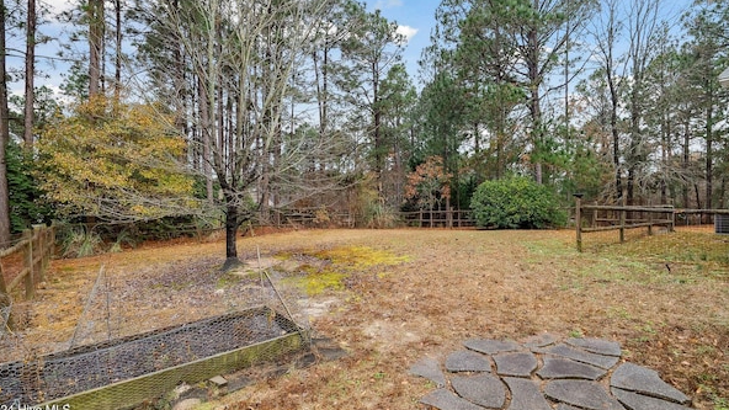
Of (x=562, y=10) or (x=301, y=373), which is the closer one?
(x=301, y=373)

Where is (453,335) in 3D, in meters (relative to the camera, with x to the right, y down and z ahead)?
(0.81, 1.19, 3.02)

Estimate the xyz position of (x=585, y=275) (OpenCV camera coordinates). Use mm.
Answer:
(3220, 1025, 4821)

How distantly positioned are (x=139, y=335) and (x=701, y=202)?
75.6 ft

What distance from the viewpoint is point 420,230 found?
12943 mm

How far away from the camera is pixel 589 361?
2425 mm

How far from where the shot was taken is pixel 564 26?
11.4 meters

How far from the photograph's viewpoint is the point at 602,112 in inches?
531

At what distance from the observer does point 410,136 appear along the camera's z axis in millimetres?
20126

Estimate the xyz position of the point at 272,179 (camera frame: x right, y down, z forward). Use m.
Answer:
(-1.76, -0.49, 6.48)

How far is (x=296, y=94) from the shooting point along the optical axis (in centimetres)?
611

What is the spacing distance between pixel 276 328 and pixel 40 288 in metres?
4.57

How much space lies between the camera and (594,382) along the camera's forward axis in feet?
7.09

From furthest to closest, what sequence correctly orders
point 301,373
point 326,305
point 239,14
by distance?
point 239,14
point 326,305
point 301,373

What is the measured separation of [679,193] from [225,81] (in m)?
21.5

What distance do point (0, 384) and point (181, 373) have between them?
3.80 feet

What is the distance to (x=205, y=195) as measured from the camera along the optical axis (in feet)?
39.1

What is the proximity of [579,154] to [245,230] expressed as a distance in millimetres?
11653

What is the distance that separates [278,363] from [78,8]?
1197cm

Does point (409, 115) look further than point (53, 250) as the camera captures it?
Yes

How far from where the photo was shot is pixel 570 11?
437 inches

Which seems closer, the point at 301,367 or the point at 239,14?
the point at 301,367

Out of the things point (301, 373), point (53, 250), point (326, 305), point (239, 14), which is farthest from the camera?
point (53, 250)
